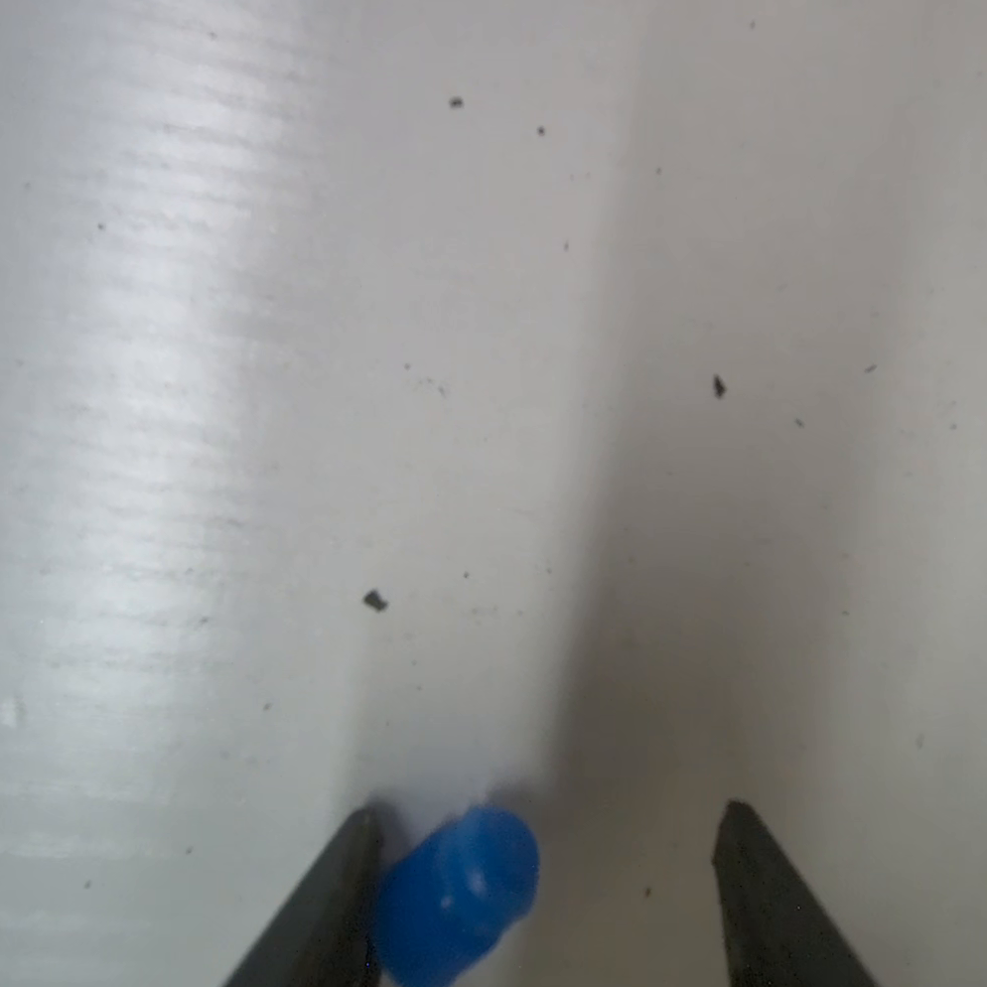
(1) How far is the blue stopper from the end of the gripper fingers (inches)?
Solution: 0.6 inches
